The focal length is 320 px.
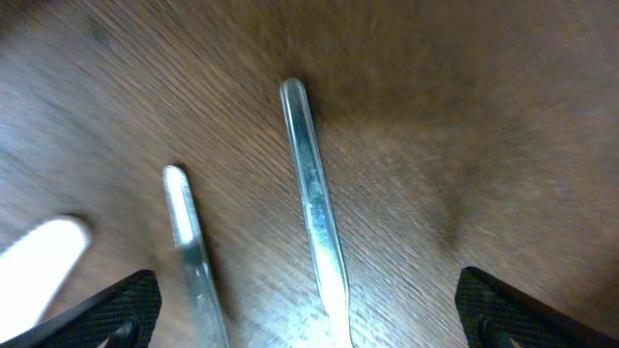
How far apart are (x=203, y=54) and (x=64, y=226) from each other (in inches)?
2.65

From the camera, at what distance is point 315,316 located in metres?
0.110

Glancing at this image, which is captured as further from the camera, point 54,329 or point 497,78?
point 497,78

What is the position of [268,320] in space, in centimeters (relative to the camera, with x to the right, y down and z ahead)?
(-1.5, 5.1, 11.0)

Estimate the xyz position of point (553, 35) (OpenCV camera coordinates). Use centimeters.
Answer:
(6.7, -3.9, 8.6)

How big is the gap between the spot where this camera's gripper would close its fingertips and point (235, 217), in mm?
30

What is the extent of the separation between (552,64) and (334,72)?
0.062 meters

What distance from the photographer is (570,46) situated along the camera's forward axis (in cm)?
8.7

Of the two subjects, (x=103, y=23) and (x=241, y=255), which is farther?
(x=241, y=255)

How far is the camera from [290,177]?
9.5cm

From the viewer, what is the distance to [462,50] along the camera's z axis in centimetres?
8.6

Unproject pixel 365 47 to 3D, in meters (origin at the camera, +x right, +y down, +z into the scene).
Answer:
(0.015, -0.034, 0.084)

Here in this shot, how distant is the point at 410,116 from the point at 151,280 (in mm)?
89

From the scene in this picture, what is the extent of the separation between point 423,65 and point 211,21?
58 millimetres

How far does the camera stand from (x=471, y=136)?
93 millimetres

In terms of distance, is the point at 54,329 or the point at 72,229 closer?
the point at 54,329

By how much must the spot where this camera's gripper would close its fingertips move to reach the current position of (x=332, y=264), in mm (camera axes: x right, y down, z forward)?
(8, -4, 8)

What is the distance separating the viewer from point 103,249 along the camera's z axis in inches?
3.89

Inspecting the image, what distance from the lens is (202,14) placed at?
0.080 meters

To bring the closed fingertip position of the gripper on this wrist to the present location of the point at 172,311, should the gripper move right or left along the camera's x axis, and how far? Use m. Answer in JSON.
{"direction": "left", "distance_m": 0.047}

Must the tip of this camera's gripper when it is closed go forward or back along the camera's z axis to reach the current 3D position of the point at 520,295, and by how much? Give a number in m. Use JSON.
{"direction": "back", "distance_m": 0.022}

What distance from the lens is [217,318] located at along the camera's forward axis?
0.357 ft

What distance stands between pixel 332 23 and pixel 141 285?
88 mm

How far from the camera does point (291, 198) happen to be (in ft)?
0.317
